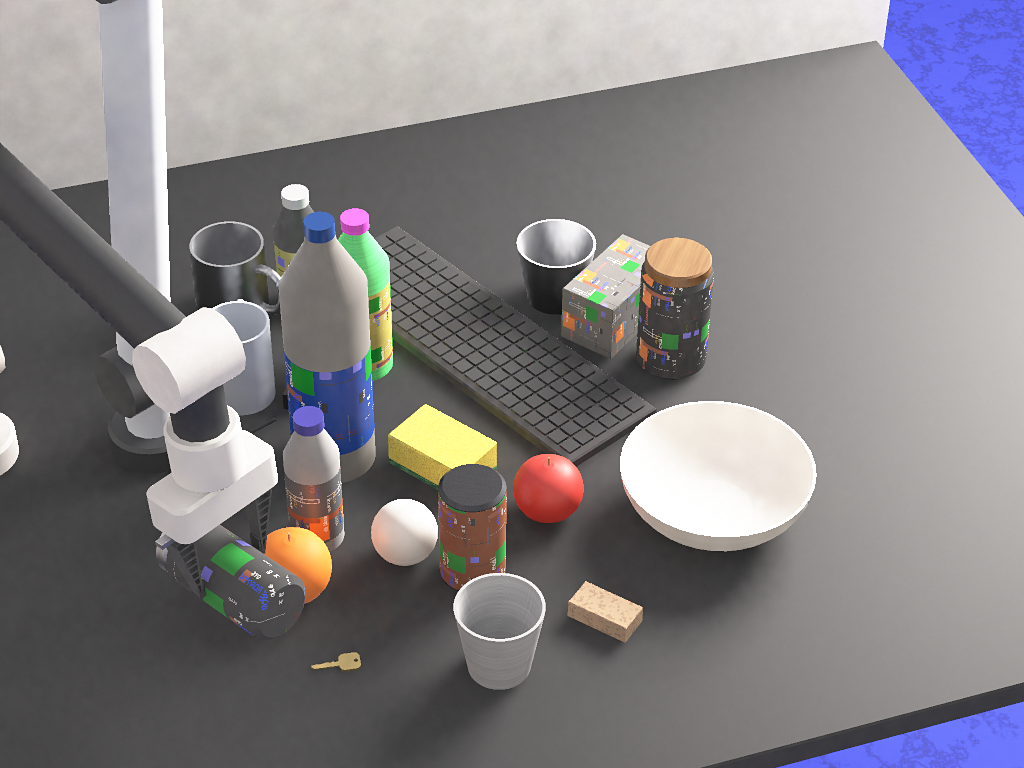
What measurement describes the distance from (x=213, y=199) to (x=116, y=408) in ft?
1.54

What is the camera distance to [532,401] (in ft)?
7.60

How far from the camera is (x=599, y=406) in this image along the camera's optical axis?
2.32 meters

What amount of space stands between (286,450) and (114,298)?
0.35 meters

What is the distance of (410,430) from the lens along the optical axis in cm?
224.6

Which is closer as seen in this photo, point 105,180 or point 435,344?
point 435,344

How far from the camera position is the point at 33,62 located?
250.3 cm

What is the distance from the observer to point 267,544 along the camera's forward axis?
208.5cm

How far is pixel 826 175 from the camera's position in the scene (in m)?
2.66

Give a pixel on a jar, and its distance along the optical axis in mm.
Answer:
[243,584], 1907 mm

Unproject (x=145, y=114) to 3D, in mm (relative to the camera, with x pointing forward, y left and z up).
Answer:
(1936, 331, 243)

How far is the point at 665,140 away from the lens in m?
2.71

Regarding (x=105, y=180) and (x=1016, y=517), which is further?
(x=105, y=180)

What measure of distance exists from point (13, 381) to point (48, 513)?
21.6cm

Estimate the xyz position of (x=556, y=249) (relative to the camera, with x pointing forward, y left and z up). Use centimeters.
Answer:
(247.5, -5.1, 15.5)

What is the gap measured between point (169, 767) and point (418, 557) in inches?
12.89

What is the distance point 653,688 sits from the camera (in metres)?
2.04

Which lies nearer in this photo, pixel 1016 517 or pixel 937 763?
pixel 1016 517
